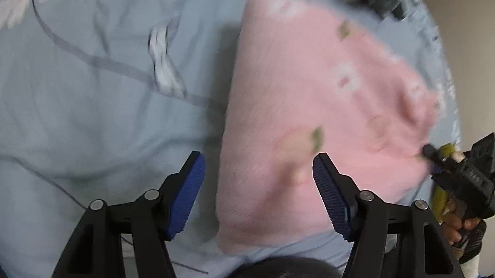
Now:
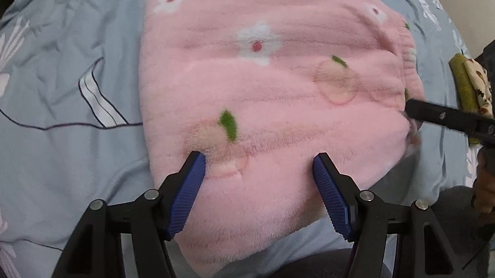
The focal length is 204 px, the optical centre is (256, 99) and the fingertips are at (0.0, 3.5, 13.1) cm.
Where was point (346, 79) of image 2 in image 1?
[384, 133]
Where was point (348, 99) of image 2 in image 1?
[379, 149]
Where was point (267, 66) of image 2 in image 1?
[342, 102]
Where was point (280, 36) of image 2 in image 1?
[355, 83]
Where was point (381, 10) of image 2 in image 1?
[420, 88]
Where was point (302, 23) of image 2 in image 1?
[370, 79]
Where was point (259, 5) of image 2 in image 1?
[347, 50]
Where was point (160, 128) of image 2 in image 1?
[254, 119]
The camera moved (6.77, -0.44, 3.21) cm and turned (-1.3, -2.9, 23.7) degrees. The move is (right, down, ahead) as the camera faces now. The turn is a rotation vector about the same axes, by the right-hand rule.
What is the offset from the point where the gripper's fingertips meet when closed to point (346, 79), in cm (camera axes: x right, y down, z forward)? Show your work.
Match in image 1: (384, 133)
Lens distortion: too large to triangulate
Depth ≈ 16.0 cm
Right of the camera ≈ 7.6 cm
Down from the camera ≈ -1.7 cm
Offset = (right, down, depth) - fingertips = (7.6, -1.7, 16.0) - (0.0, 3.5, 13.1) = (7.6, -5.2, 2.9) cm
Between the fingers? no
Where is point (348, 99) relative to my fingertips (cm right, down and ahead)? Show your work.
Match in image 1: (379, 149)
Lens distortion: too large to triangulate
Depth ≈ 15.7 cm
Right of the camera ≈ 7.6 cm
Down from the camera ≈ 0.0 cm
Offset = (right, down, depth) - fingertips = (7.6, 0.0, 15.7) - (0.0, 3.5, 13.1) = (7.6, -3.5, 2.6) cm
Between the fingers? no
